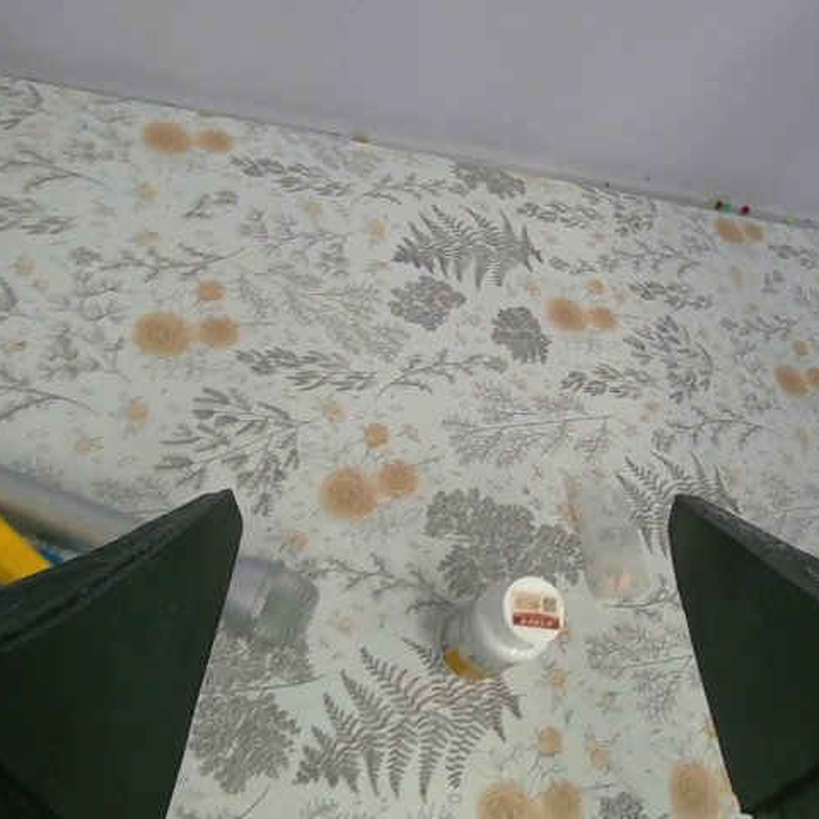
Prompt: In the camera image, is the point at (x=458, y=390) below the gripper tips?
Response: no

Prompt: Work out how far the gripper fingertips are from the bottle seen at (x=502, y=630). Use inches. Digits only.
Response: 11.6

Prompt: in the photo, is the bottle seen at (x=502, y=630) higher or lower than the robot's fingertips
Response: lower

